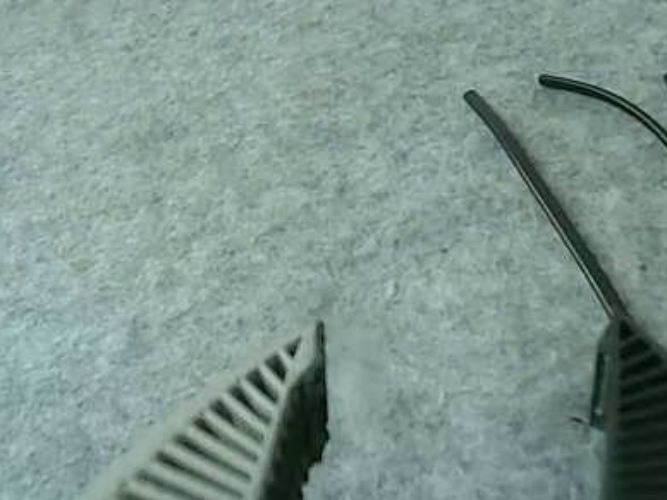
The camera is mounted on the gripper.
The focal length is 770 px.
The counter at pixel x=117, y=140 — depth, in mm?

365 millimetres

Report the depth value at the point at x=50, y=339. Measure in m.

0.313 metres

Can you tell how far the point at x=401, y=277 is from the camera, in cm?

26.5 centimetres

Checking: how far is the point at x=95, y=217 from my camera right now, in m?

0.341 metres

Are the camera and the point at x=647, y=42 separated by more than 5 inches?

Yes

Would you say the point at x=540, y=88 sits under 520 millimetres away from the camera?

Yes

